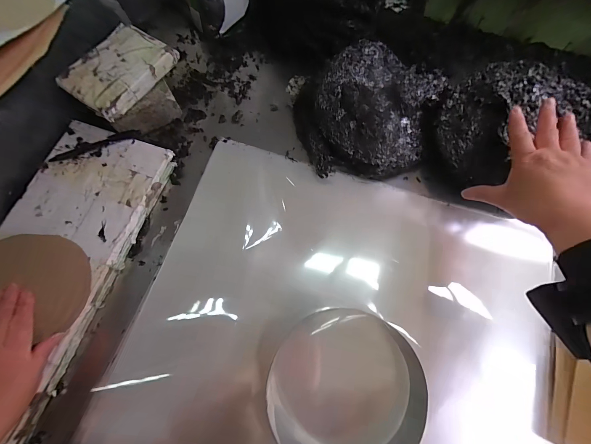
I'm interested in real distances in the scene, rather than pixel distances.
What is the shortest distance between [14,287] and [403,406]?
0.496 metres

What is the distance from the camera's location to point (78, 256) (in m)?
0.364

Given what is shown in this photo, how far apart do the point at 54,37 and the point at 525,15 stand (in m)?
0.739

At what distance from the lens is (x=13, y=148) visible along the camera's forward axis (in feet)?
1.302

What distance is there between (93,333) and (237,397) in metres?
0.218

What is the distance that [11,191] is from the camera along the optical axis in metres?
0.392

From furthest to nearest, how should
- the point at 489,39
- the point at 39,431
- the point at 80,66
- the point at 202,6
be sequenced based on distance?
the point at 489,39 > the point at 202,6 > the point at 80,66 > the point at 39,431

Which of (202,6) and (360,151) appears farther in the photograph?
(202,6)

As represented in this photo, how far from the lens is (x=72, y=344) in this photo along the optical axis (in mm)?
355

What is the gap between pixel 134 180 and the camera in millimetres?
406

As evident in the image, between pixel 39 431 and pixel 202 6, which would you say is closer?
pixel 39 431

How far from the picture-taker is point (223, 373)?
0.393 meters

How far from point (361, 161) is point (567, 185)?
0.742 feet

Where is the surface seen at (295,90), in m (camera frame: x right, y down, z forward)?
(0.000, -0.229, 0.481)

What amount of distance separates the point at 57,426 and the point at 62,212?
0.904 feet

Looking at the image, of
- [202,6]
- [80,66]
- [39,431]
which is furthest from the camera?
[202,6]

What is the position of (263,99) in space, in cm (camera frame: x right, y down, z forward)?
(-5.6, -21.3, 47.8)

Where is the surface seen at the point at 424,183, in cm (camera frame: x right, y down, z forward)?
(19.8, -5.9, 42.4)

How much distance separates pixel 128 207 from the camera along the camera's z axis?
39.3 cm

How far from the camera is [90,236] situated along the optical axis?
14.83 inches

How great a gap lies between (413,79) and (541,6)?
0.279m

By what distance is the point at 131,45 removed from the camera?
1.349 ft
